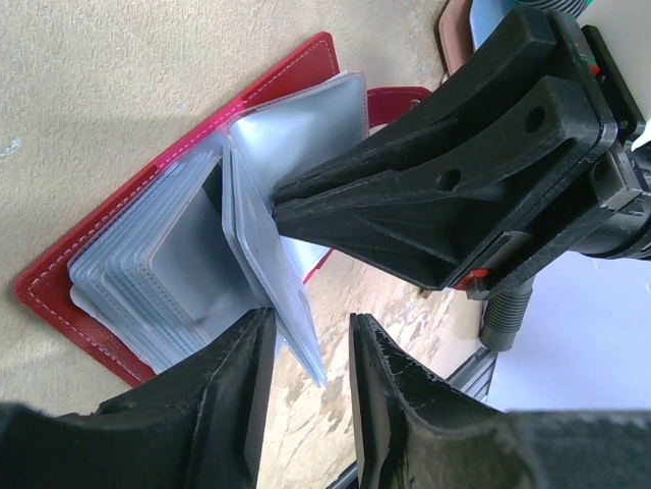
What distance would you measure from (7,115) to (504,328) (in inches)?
21.73

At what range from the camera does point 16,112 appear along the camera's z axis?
4.66 inches

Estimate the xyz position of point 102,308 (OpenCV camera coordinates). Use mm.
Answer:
(-70, 20, 138)

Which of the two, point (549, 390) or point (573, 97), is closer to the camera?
point (573, 97)

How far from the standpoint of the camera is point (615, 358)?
1.920 ft

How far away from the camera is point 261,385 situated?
0.13 m

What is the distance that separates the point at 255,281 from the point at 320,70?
11.2 cm

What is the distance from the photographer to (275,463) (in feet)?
0.86

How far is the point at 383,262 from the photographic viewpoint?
19.3 centimetres

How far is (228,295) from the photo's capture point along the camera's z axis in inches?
6.26

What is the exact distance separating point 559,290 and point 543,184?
55.9 centimetres

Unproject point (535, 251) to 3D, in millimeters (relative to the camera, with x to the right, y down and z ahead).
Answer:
(77, 2, 159)

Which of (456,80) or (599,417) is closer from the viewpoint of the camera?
(599,417)

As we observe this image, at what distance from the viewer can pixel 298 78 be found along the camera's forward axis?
0.19 meters

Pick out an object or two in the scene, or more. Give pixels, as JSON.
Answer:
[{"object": "clear sleeve", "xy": [272, 275]}]

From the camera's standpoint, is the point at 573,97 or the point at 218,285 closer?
the point at 573,97

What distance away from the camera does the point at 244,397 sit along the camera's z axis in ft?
0.35

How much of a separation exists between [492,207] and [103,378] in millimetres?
153
